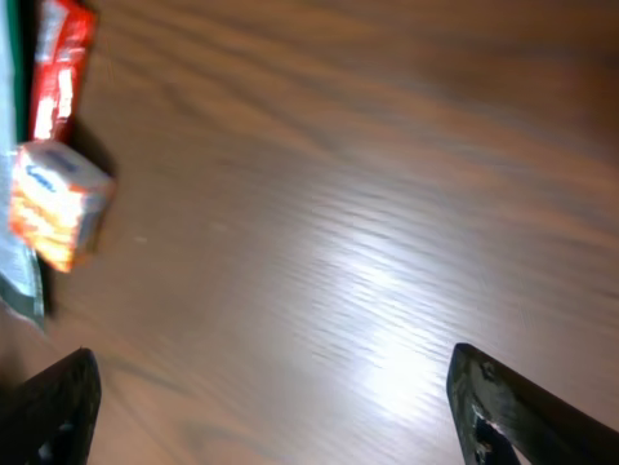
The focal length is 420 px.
(1) Can you tell how far pixel (216, 401) is from the camera? Roughly is fine. Don't use digits.
Solution: twenty-seven centimetres
(2) Give the depth of pixel (341, 328) relative to the camera. Roughly is fine. Don't use digits.
Solution: twenty centimetres
(3) What is the depth value of pixel (267, 252)? Roughly is fine. Don't use digits.
Solution: twenty-one centimetres
